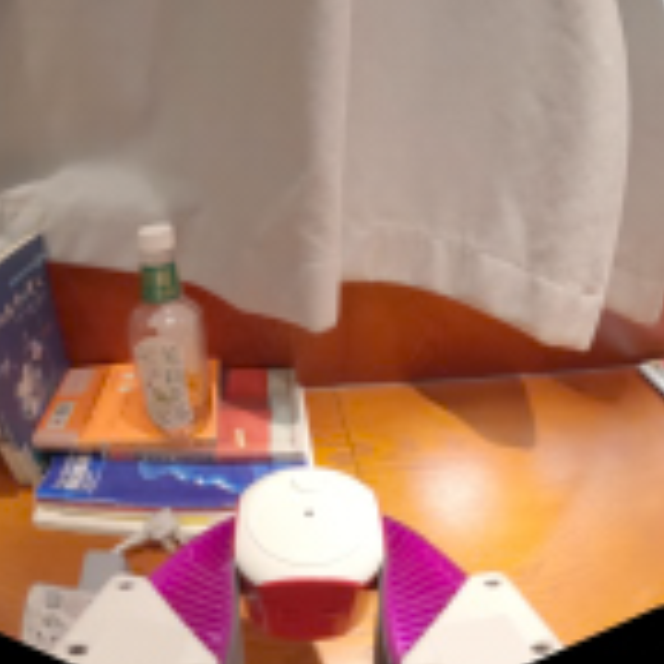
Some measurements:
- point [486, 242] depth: 0.412 meters
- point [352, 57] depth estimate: 0.361 meters
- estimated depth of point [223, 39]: 0.299 meters
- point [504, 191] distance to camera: 0.379 meters
